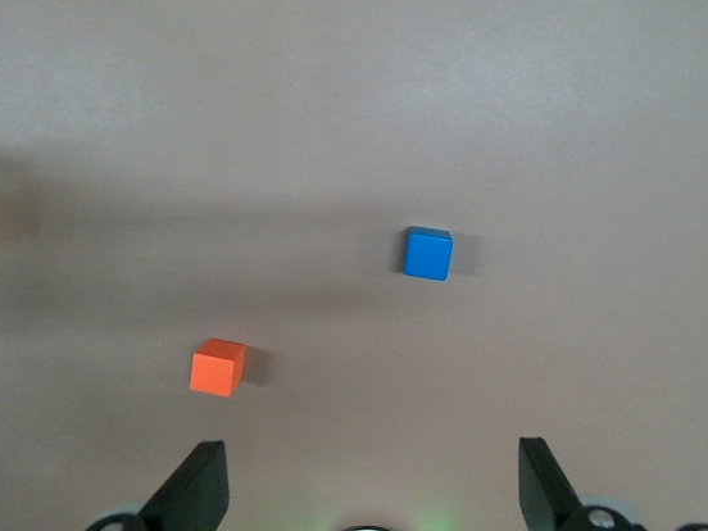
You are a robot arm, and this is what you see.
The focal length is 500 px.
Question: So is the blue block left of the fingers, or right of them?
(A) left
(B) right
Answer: (B)

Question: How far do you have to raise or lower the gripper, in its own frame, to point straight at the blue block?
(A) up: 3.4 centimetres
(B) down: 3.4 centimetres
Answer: (A)

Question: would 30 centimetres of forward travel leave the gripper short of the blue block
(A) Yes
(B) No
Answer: (A)

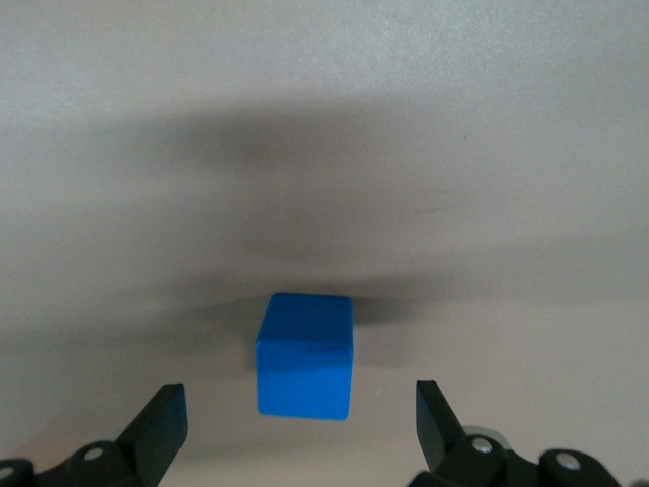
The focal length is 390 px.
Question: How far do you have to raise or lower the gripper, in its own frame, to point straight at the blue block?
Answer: Up: 0.6 centimetres.

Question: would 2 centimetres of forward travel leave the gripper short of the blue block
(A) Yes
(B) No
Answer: (A)

